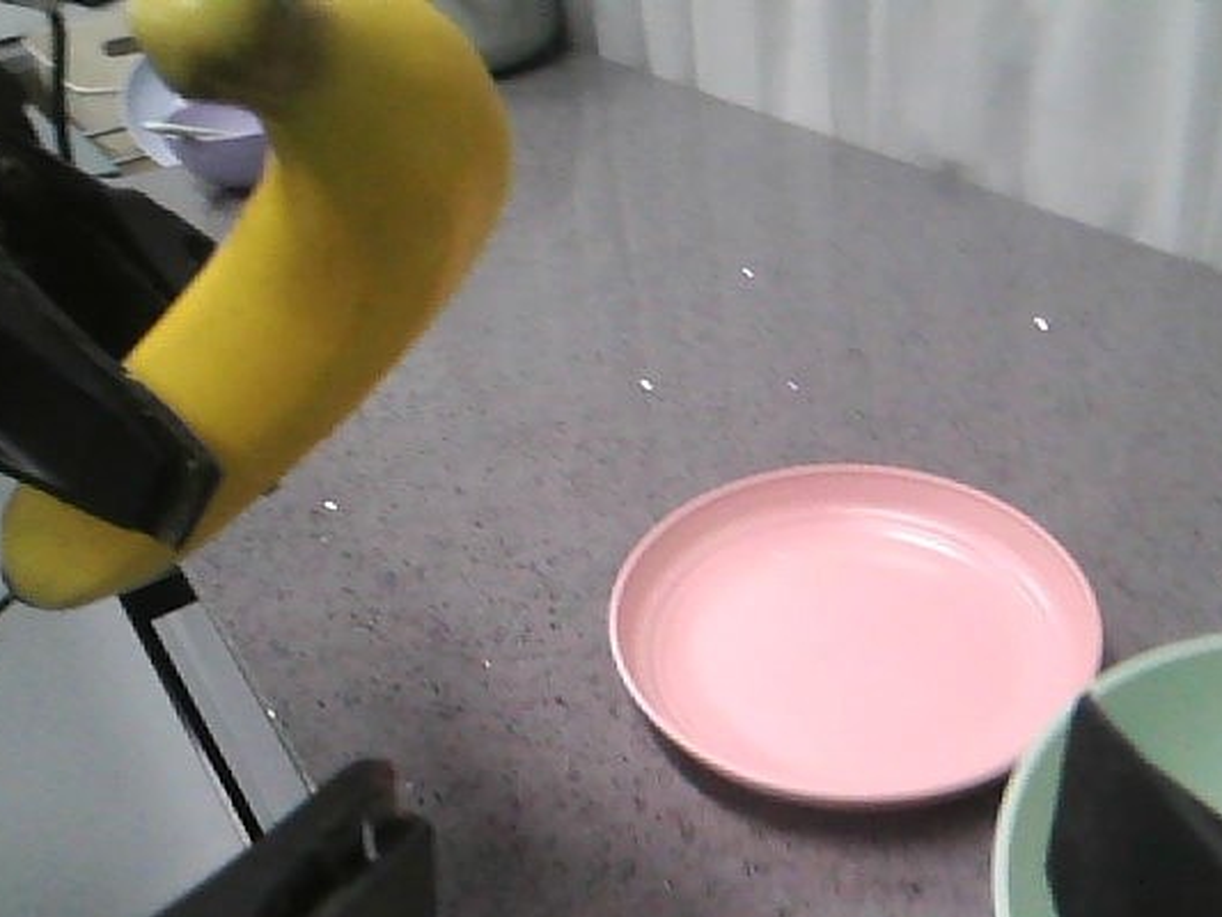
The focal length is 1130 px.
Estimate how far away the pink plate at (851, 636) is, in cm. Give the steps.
True span: about 18.9 cm
Edge pixels: (611, 636), (1101, 636)
Apparent span = 1101 - 611 = 490 px
Depth = focal length * true span / apparent span = 1130 * 18.9 / 490 = 43.6 cm
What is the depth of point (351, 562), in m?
0.537
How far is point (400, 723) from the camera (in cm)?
45.3
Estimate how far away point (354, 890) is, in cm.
9.6
